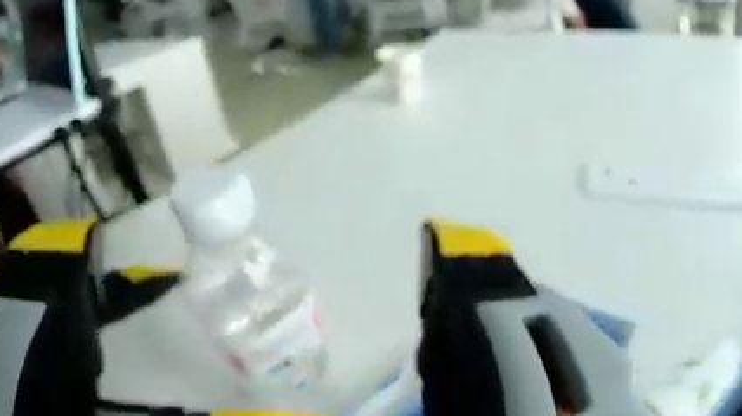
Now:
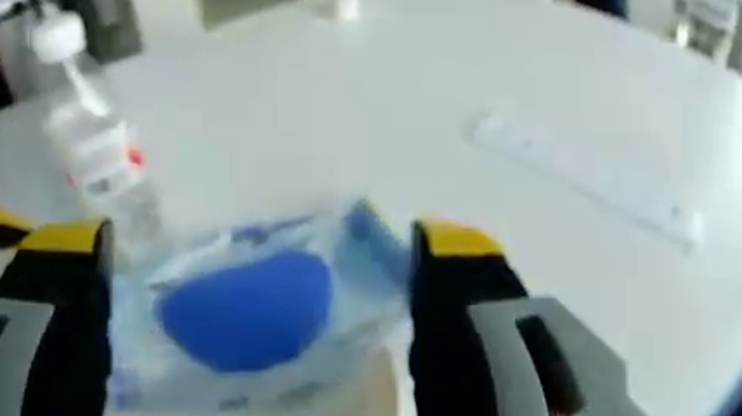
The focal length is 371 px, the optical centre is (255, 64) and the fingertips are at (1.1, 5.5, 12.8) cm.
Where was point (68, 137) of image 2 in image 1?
[234, 318]
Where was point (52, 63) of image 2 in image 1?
[213, 238]
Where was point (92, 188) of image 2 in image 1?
[273, 369]
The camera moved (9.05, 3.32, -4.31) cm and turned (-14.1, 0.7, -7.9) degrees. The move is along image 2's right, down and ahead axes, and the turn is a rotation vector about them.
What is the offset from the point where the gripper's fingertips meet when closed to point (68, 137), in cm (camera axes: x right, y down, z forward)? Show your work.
Match in image 1: (234, 318)
Lens distortion: too large to triangulate
Depth ≈ 19.2 cm
Right of the camera ≈ -10.8 cm
Down from the camera ≈ 4.3 cm
From the fingertips = (right, down, depth) − fingertips = (-10.8, 4.3, 19.2) − (1.1, 5.5, 12.8) = (-11.9, -1.2, 6.4) cm
Between the fingers? no
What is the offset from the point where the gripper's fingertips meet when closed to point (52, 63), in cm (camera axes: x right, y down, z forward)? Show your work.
Match in image 1: (213, 238)
Lens distortion: too large to triangulate
Depth ≈ 18.7 cm
Right of the camera ≈ -11.4 cm
Down from the camera ≈ 0.0 cm
From the fingertips = (right, down, depth) − fingertips = (-11.4, 0.0, 18.7) − (1.1, 5.5, 12.8) = (-12.5, -5.5, 5.9) cm
Between the fingers? no
